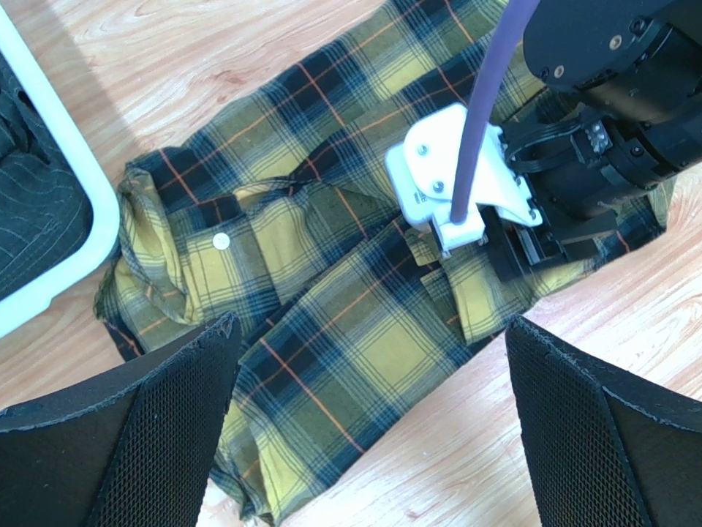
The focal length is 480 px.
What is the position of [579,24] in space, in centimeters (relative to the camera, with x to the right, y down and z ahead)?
(8.5, -8.9, 17.2)

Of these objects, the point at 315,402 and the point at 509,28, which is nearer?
the point at 509,28

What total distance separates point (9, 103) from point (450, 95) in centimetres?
32.6

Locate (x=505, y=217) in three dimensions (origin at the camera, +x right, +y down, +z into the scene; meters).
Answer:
(0.082, -0.025, 0.248)

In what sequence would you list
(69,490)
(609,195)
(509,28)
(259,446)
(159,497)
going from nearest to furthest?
1. (69,490)
2. (159,497)
3. (509,28)
4. (609,195)
5. (259,446)

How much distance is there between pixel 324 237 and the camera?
38.1 centimetres

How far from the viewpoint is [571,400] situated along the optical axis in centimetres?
9.7

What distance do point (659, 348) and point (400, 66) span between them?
12.70 inches

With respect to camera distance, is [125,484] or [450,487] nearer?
[125,484]

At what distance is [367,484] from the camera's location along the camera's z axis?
35.9cm

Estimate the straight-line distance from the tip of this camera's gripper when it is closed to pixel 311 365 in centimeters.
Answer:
22.8

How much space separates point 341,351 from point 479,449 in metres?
0.132

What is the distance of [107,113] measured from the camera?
399 millimetres

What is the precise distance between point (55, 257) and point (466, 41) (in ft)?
1.188

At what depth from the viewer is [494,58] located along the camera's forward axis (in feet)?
0.574

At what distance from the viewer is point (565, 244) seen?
27.2 cm

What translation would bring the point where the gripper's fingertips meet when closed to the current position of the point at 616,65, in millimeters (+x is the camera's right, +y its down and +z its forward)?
(88, -91, 16)

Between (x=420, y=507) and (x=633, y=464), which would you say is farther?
(x=420, y=507)

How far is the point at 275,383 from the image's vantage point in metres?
0.361

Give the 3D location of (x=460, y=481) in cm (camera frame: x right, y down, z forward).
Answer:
(8.5, 16.9, 36.0)

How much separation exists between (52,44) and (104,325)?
241 millimetres

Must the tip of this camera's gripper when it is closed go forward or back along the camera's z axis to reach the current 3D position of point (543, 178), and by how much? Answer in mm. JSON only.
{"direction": "forward", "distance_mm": 107}

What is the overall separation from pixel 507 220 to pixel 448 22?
0.786ft

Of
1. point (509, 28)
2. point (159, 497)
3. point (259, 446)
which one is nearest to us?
point (159, 497)

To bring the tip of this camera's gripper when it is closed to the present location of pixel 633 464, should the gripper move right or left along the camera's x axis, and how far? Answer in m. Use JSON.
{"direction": "right", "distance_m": 0.038}

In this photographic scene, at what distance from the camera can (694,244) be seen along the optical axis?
39.2cm

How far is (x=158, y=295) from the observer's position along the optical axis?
0.367 m
